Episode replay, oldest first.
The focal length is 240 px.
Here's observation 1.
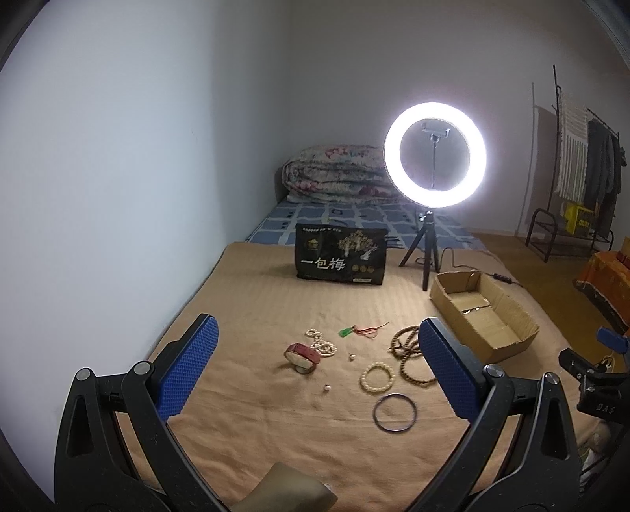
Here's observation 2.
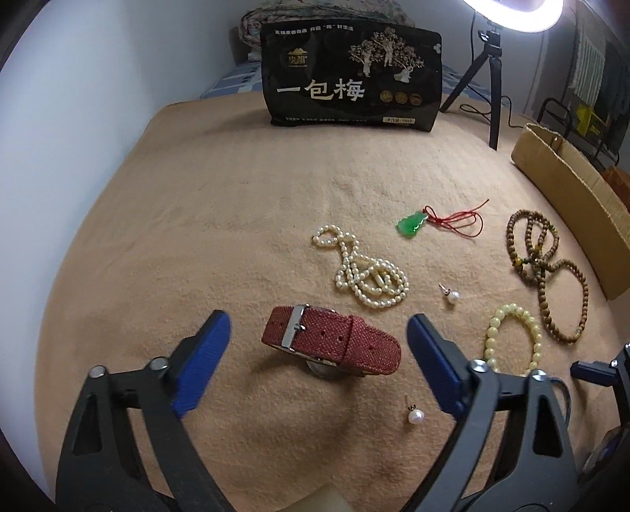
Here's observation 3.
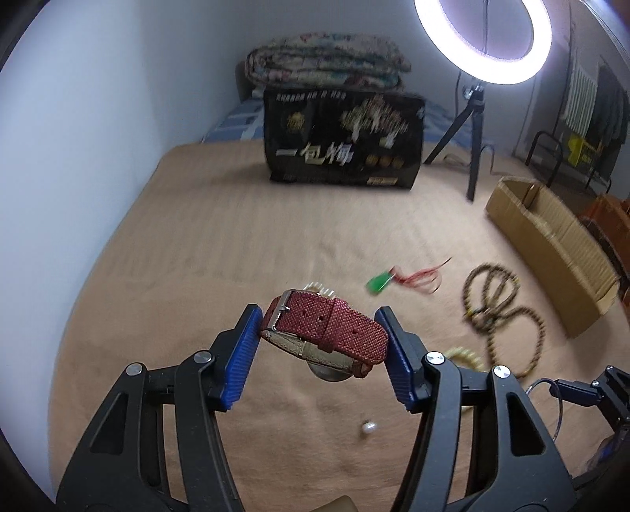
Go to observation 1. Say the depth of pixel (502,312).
Maybe 44.5 cm.
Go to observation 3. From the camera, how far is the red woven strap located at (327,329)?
Around 8.3 cm.
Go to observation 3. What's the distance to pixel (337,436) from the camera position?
The camera is 14.0 cm from pixel (337,436).
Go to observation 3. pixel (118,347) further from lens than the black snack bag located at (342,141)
no
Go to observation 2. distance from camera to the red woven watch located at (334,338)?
It's roughly 8.5 cm from the lens.
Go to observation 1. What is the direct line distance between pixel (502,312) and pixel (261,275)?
~64.6 cm
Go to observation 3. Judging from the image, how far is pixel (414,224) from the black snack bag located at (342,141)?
I'd say 15.5 cm.
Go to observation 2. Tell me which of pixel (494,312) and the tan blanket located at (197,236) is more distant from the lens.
The tan blanket located at (197,236), it's more distant.
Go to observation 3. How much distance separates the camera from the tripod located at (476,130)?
30.9 cm.
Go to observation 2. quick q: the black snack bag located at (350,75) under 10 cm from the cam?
no
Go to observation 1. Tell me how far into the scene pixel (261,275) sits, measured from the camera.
Close to 65.9 cm.
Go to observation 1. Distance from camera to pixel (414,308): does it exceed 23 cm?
yes
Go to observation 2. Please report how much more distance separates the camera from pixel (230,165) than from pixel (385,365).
Pixel (230,165) is 15.4 cm farther back.
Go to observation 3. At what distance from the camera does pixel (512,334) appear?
Its depth is about 18.3 cm.
